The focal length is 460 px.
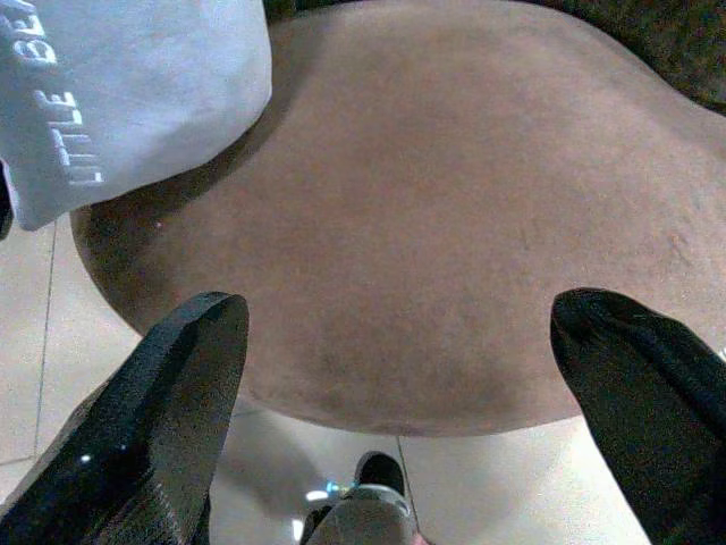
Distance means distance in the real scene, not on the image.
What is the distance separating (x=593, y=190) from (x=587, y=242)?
2.19 inches

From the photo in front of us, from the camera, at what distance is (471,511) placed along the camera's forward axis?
25.21 inches

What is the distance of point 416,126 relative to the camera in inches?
17.80

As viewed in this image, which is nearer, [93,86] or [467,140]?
[93,86]

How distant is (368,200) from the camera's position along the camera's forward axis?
16.26 inches

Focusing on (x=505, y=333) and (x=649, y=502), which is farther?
(x=505, y=333)

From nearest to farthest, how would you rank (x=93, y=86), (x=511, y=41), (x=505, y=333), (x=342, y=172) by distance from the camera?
(x=93, y=86) → (x=505, y=333) → (x=342, y=172) → (x=511, y=41)

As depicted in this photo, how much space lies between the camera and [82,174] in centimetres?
31.5

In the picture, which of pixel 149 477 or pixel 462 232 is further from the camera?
pixel 462 232

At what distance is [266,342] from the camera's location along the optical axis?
386 mm

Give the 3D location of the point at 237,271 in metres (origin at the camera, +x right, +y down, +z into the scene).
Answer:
(-0.109, 0.004, 0.403)

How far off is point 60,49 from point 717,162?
0.553 m

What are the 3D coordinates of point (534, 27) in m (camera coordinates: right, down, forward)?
(0.205, -0.284, 0.542)

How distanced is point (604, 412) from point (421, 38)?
20.91 inches

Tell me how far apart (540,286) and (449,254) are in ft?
0.263

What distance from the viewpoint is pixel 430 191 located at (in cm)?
41.4

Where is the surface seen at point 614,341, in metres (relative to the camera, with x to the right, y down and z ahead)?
(0.043, 0.013, 0.079)

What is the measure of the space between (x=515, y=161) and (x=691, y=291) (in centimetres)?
18.8

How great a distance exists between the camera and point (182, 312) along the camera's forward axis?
84mm

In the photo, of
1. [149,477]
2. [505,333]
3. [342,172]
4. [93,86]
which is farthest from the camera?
[342,172]

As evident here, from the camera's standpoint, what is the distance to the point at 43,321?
0.822 metres

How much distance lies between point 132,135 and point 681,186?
471mm

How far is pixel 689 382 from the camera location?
65 millimetres
